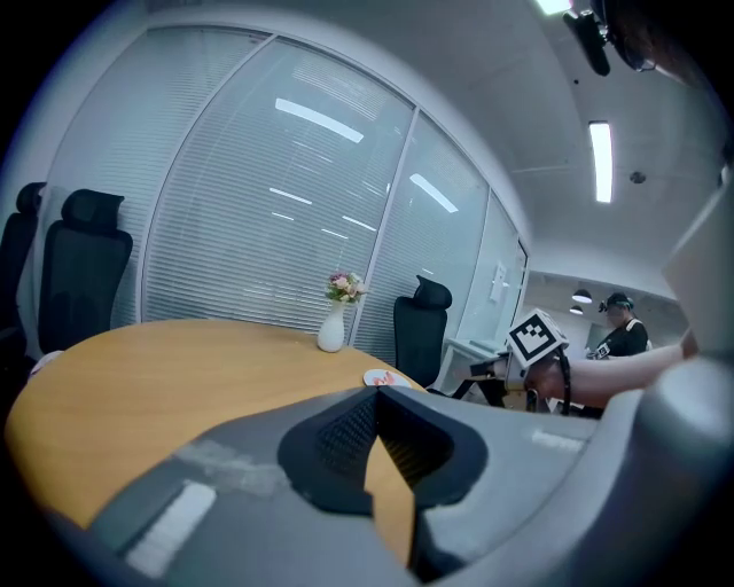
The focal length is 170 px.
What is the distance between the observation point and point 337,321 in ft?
2.078

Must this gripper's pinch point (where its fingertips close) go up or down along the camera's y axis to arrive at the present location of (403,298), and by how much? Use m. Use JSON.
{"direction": "up", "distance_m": 0.045}

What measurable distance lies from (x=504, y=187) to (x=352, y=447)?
261.9cm

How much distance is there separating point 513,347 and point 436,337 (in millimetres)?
867

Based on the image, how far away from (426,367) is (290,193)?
3.786 ft

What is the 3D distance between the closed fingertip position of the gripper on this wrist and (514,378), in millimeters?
227

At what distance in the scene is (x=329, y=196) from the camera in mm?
745

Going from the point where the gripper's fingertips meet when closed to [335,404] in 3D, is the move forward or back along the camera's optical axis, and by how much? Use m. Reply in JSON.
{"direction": "back", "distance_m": 0.031}

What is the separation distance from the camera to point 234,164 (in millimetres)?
511

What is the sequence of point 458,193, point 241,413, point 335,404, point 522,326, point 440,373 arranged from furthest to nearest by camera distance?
point 440,373 → point 458,193 → point 241,413 → point 522,326 → point 335,404

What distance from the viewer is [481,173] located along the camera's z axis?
50.40 inches

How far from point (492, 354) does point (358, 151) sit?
1660 mm

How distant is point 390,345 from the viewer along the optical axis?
1098 mm

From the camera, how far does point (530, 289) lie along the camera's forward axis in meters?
2.822

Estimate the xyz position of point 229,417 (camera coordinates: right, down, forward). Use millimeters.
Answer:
(-244, 211, 214)

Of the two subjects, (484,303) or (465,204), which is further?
(484,303)

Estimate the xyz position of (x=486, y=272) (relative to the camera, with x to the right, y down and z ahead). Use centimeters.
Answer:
(120.6, -25.7, 158.8)

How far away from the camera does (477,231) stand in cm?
137.5

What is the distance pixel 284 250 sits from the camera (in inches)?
27.63

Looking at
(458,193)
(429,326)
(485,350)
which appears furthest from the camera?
(485,350)

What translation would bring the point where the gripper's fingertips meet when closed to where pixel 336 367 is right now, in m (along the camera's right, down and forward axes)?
(-0.115, 0.172, 0.414)

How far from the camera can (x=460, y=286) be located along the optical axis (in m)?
1.368

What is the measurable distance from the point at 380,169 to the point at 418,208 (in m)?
0.328

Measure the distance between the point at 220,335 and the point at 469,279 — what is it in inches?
67.24

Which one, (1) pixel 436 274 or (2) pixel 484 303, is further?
(2) pixel 484 303

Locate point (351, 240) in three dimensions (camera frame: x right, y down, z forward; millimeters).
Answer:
(-94, -287, 843)
